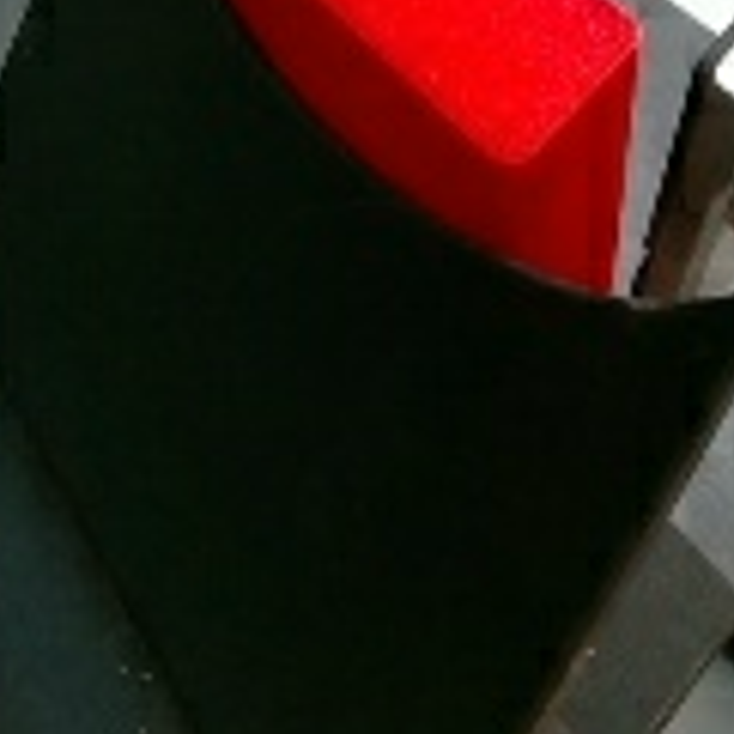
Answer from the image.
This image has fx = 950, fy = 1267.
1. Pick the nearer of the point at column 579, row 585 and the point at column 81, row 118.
the point at column 579, row 585
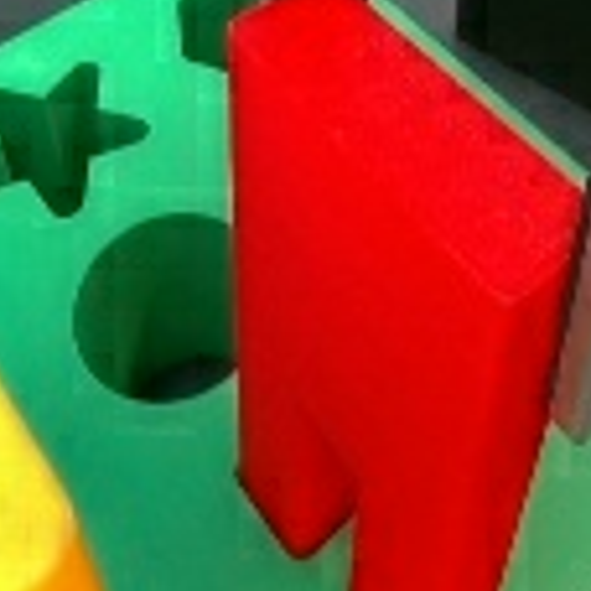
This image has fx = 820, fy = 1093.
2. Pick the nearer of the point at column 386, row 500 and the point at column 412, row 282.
the point at column 412, row 282
